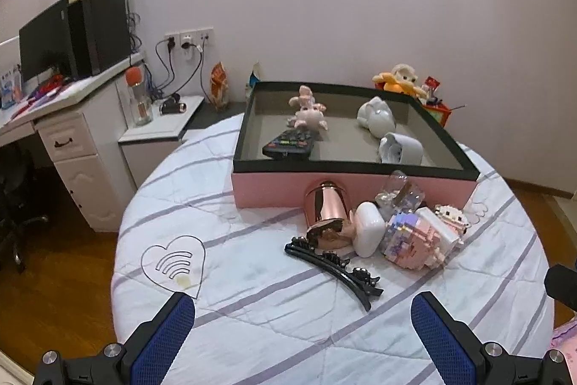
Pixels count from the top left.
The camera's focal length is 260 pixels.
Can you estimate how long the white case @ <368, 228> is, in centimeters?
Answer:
5.1cm
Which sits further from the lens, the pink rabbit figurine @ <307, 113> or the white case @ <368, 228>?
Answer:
the pink rabbit figurine
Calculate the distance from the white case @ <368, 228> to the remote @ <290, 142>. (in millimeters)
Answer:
111mm
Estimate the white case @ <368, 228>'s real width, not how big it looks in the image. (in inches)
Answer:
1.1in
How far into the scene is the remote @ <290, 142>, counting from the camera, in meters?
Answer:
0.248m
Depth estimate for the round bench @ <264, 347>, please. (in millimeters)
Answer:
174mm
